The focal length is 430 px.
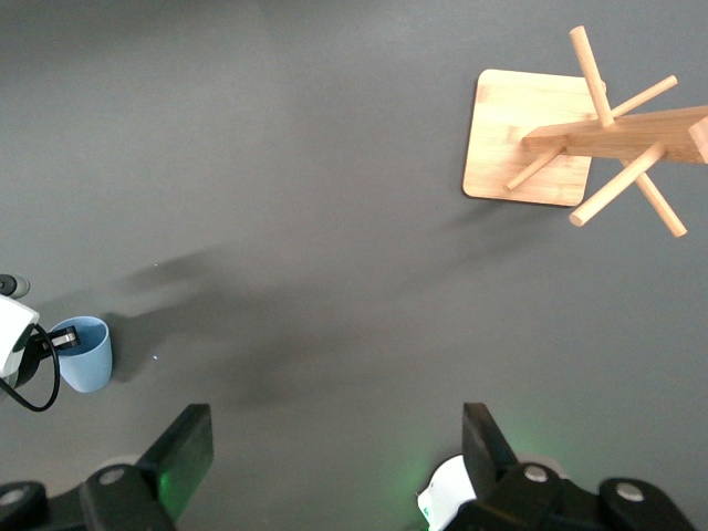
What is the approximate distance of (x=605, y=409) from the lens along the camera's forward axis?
0.653 m

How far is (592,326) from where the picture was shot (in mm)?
622

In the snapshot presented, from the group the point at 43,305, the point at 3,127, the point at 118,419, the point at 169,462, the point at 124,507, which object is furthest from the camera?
the point at 118,419

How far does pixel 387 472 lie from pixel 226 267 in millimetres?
429

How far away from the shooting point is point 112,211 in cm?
63.2

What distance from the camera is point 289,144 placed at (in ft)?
1.933

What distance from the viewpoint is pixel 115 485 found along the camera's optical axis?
0.102 m

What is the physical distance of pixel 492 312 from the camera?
62.8 centimetres

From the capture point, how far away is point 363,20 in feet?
1.782

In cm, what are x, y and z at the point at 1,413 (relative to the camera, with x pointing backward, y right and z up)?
(-73.8, -61.8, -25.4)

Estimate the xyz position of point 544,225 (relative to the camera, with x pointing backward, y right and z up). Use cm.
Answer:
(-59.1, 26.1, 5.8)

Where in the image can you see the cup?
(84,351)

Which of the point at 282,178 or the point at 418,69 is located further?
the point at 282,178

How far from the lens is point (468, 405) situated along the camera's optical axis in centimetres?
14.8

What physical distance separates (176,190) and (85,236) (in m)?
0.166

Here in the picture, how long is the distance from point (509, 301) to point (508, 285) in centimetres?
2.4

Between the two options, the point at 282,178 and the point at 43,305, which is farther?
the point at 43,305

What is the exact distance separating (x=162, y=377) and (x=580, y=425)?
0.672m
